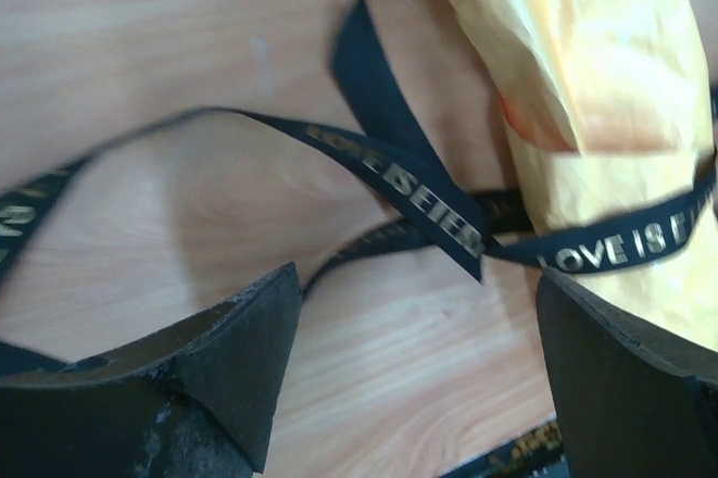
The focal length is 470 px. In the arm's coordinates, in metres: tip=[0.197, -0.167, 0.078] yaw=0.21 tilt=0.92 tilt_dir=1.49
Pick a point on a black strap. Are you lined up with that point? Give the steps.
Black strap: at (453, 219)
Going straight down, the gripper lands at: (364, 255)
Offset right in the picture ≈ 0.034 m
Offset up in the picture ≈ 0.017 m
Picture right, in the arm's axes = (cos(yaw), sin(yaw)) = (cos(0.21), sin(0.21)) = (0.978, 0.208)
Picture up, in the arm's axes = (-sin(yaw), cos(yaw)) = (-0.208, 0.978)
Move = offset right × picture right + offset up × picture up = 0.034 × (0.978, 0.208) + 0.017 × (-0.208, 0.978) = (0.030, 0.024) m
Goal = tip + move = (0.197, -0.167) + (0.030, 0.024) = (0.227, -0.143) m
Length of the move = √(0.030² + 0.024²) = 0.038 m
Lined up (within 0.02 m)? 0.038 ≥ 0.02, so no
